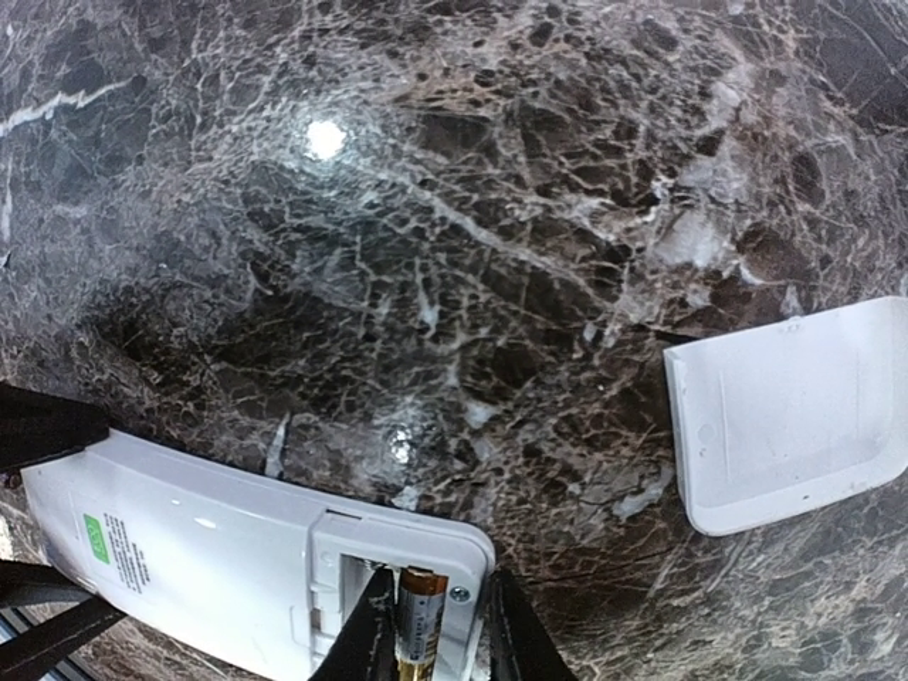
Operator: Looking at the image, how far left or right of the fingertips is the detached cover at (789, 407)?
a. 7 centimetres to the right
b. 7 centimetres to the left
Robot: a
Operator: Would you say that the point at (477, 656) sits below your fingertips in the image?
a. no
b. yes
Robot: b
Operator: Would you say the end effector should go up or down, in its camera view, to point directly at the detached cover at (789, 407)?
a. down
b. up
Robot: b
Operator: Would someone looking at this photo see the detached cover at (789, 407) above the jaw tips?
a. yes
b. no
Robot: a
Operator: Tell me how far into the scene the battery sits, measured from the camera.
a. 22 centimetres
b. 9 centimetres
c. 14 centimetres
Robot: b
